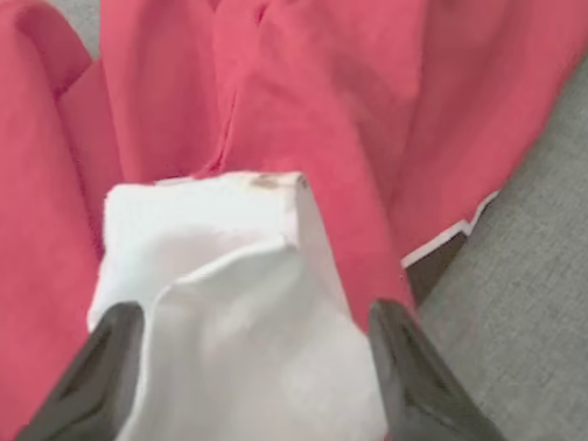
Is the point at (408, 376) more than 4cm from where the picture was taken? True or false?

True

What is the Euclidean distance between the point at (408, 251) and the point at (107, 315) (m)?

0.090m or so.

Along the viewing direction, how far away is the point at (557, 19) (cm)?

Close to 20.7cm.

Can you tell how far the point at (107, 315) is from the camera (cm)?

9.4cm or so.

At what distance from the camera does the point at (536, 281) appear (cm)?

Looks like 16.5cm.

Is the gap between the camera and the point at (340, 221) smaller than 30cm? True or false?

True

